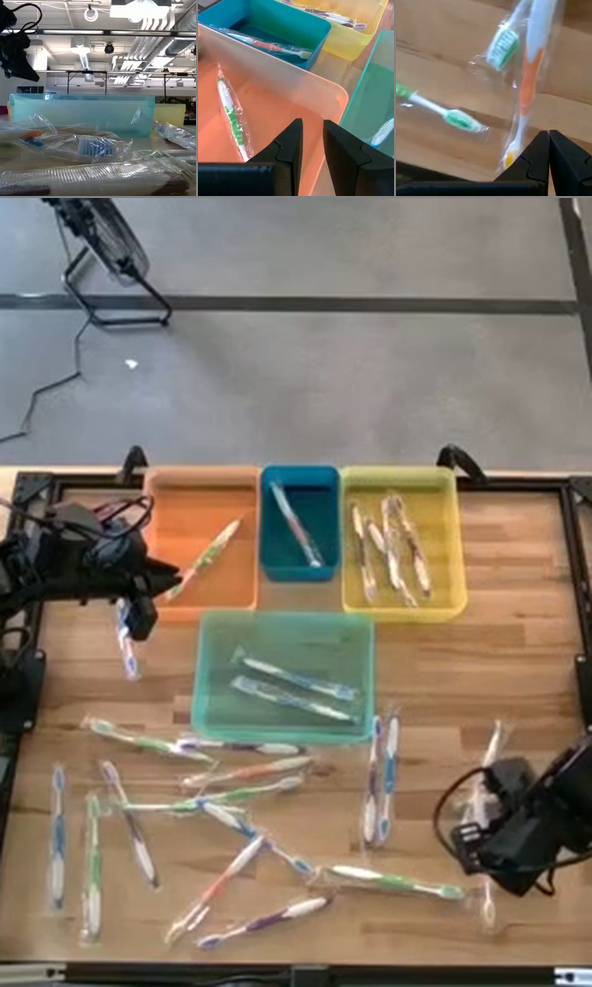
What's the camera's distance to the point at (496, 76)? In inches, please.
6.4
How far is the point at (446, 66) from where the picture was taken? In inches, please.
6.7
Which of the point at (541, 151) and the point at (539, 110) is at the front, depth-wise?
point at (541, 151)
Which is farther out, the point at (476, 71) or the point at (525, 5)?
point at (476, 71)
